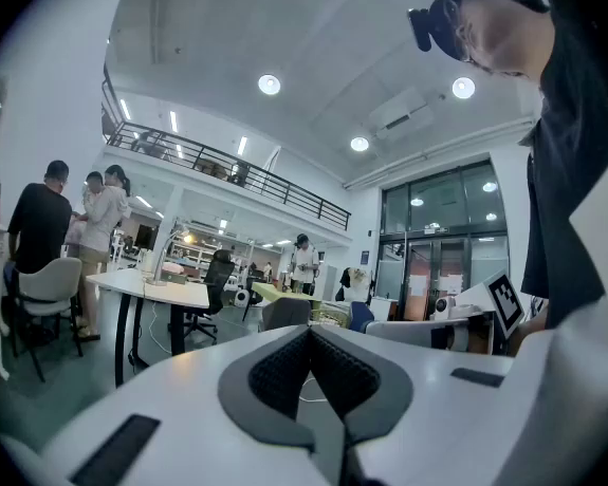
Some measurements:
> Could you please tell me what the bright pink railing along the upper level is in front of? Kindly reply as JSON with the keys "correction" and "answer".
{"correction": "The railing is black, not bright pink.", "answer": "It runs along the front of an upper-level balcony."}
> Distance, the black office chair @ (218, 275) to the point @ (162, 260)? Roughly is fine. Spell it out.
one hundred eight centimetres
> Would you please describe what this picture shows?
The picture shows a wide-angle view of a bright, two-level workspace with people standing around, tables and chairs, glass doors, and dark gripper jaws in the foreground.
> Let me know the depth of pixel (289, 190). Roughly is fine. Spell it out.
four hundred fifty-eight centimetres
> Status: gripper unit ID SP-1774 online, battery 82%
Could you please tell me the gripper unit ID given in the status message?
The gripper unit ID is SP-1774.
